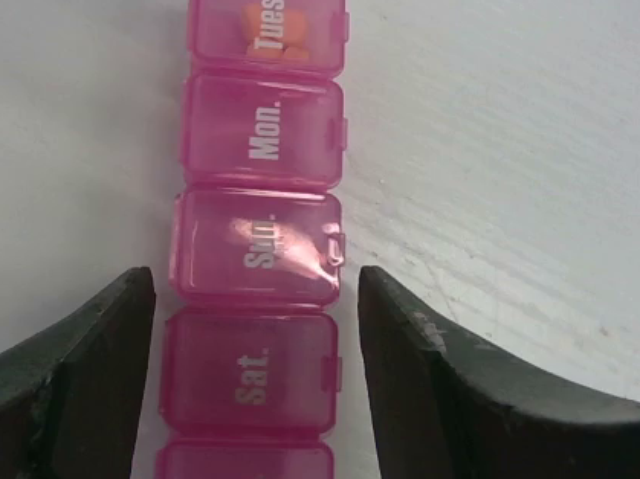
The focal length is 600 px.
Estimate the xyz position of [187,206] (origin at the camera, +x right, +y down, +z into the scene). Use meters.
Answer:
(-0.030, -0.008, 0.134)

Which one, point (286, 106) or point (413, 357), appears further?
point (286, 106)

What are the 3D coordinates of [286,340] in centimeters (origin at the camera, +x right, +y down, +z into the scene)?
(-0.8, 2.2, 13.3)

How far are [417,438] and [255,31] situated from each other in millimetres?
97

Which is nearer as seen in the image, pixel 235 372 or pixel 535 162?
pixel 235 372

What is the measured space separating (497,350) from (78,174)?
112 millimetres

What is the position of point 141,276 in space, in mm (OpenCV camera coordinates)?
(-41, 9, 133)

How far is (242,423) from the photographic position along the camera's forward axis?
13.0cm

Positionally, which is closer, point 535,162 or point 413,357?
point 413,357

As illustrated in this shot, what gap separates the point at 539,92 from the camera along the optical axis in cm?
17.9

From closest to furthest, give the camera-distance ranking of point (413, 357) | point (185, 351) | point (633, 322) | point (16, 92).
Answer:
point (413, 357) → point (185, 351) → point (16, 92) → point (633, 322)

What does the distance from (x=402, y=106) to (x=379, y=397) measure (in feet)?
0.28

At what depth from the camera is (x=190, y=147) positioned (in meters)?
0.14

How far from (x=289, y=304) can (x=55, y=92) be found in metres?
0.09

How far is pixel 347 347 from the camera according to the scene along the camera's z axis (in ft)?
0.52

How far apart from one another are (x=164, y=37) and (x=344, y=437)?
0.388ft

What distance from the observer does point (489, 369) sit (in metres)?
0.09

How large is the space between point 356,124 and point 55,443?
4.63 inches

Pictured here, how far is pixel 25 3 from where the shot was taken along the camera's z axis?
15.5 centimetres

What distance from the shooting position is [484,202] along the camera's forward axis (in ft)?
0.56

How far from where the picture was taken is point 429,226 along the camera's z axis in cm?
16.8

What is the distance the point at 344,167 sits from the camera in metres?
0.17

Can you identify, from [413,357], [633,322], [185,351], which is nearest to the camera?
[413,357]
